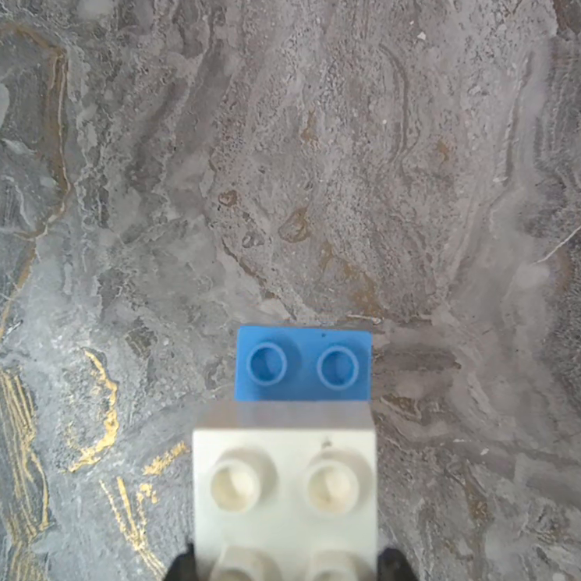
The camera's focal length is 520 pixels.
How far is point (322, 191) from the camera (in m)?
0.24
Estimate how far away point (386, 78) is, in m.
0.24
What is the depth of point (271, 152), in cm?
24.3
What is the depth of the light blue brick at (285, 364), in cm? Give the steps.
Physical size ≈ 2.8 cm
Endpoints: (236, 363), (370, 367)
Size in the image = √((370 − 236)² + (367 − 363)²) = 134 px
Distance = focal length × physical size ÷ size in the image = 520 × 2.8 ÷ 134 = 10.9 cm
